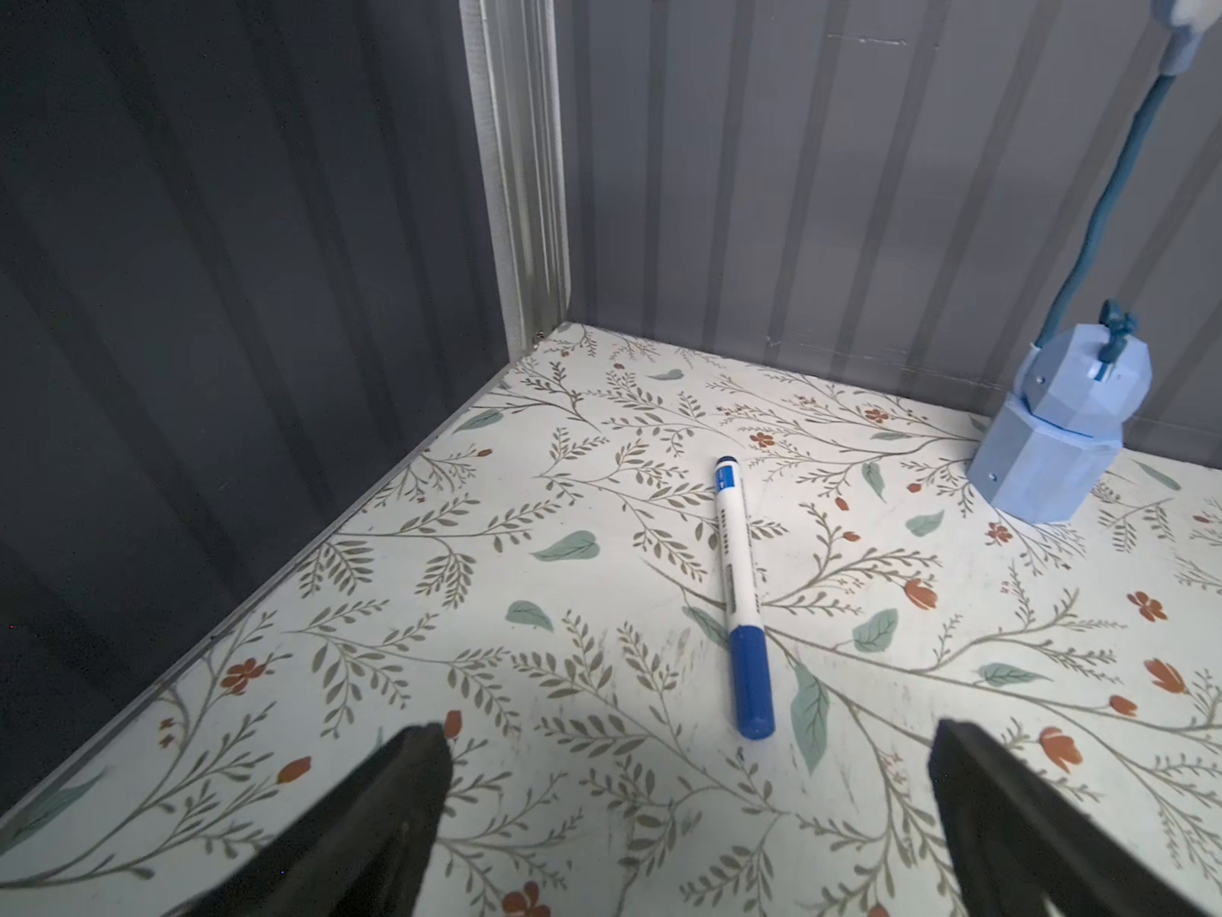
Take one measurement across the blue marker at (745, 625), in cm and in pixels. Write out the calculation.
Actual size ≈ 13.7 cm
Edge pixels: (728, 456), (757, 738)
Size in pixels = √((757 - 728)² + (738 - 456)²) = 283 px
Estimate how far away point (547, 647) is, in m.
0.215
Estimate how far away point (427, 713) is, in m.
0.192
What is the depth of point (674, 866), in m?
0.164
